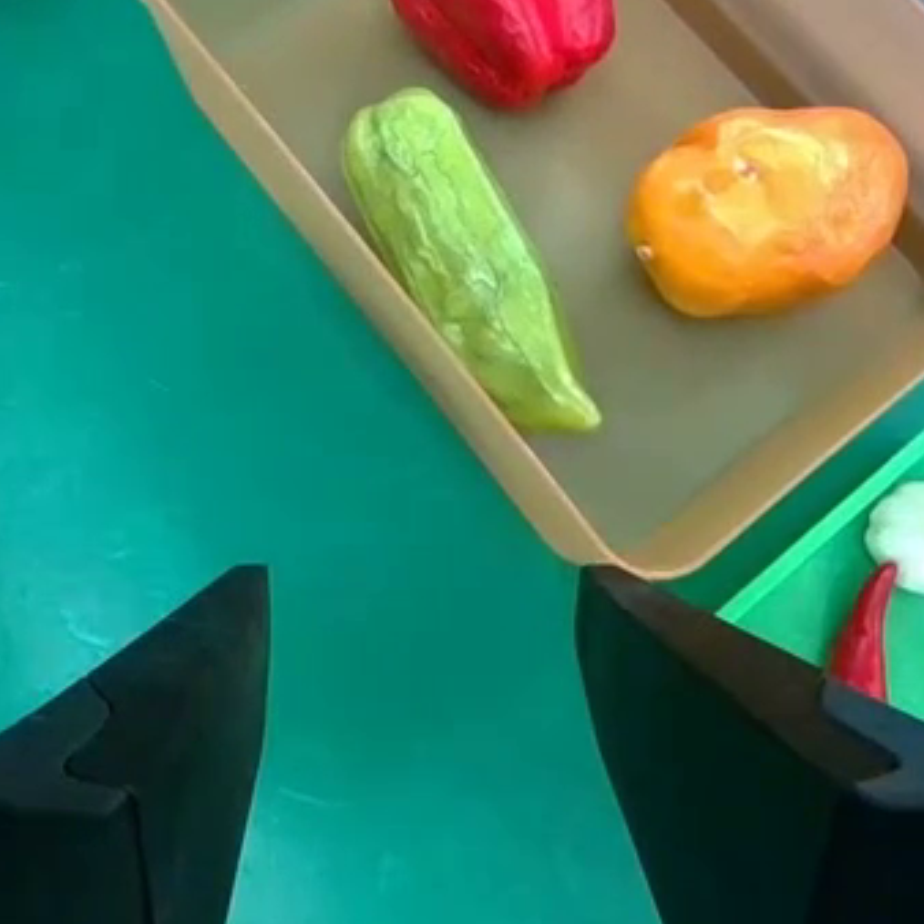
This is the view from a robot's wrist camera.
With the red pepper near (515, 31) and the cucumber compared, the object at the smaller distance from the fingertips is the cucumber.
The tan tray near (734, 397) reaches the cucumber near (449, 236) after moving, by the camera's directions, 10.1 cm to the left, 4.6 cm up and 3.6 cm back.
